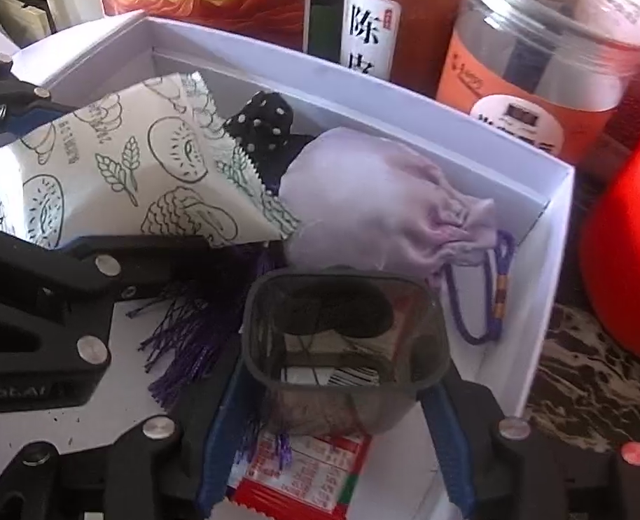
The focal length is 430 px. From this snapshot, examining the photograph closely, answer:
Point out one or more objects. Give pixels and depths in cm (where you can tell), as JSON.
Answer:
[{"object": "packet", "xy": [126, 166], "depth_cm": 11.5}, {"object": "small dark see-through container", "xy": [344, 356]}, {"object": "red sachet", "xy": [302, 481], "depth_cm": 11.5}, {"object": "lilac drawstring pouch", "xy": [378, 203], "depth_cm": 12.9}]

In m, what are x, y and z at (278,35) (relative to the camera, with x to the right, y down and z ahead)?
(-0.022, -0.113, 0.196)

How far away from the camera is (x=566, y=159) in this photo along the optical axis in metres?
0.16

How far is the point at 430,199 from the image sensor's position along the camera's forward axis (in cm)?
13.3

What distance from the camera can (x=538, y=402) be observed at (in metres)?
0.16

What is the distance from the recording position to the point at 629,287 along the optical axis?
0.15 m

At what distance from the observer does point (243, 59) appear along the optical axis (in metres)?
0.18

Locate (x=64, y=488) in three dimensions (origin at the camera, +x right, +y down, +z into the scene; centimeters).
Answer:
(-4.9, 4.5, 6.3)

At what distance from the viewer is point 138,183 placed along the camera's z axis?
11.4 centimetres

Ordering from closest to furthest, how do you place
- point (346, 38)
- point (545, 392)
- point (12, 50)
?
point (545, 392) < point (346, 38) < point (12, 50)

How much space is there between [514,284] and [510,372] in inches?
2.23

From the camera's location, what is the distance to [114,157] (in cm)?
11.6

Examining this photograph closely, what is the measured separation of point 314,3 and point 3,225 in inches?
6.73

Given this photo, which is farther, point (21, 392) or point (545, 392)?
point (545, 392)

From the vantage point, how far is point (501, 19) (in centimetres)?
13.0

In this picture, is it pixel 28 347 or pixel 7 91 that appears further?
pixel 7 91

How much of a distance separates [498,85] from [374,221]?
7.9 centimetres

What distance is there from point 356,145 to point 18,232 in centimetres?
11.5
